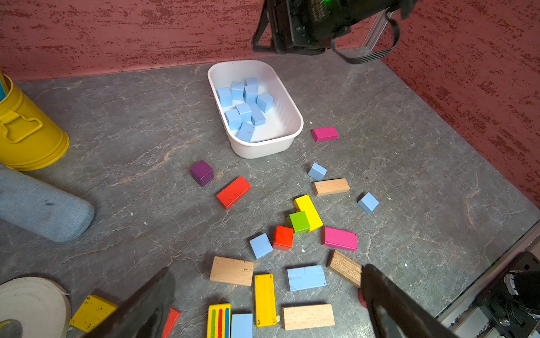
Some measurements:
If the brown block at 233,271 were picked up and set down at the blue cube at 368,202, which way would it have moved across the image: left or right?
right
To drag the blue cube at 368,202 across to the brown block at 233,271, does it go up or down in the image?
down
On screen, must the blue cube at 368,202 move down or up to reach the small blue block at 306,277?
down
